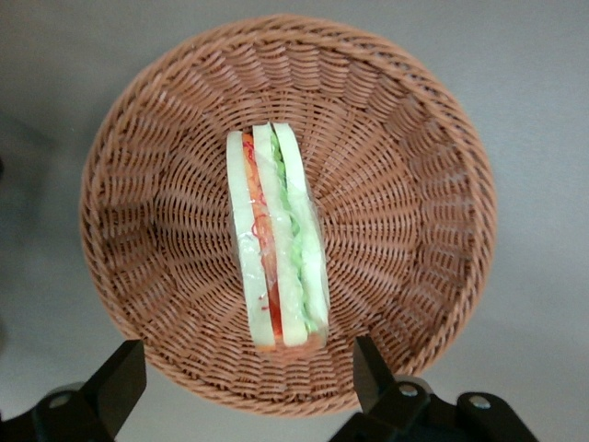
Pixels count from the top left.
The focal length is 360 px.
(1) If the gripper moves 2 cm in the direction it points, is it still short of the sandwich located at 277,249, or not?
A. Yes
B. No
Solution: A
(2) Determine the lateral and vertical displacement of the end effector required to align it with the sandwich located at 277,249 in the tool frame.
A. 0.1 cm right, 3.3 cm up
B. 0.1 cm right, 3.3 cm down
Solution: A
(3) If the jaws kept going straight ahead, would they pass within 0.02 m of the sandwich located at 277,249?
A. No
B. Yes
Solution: A
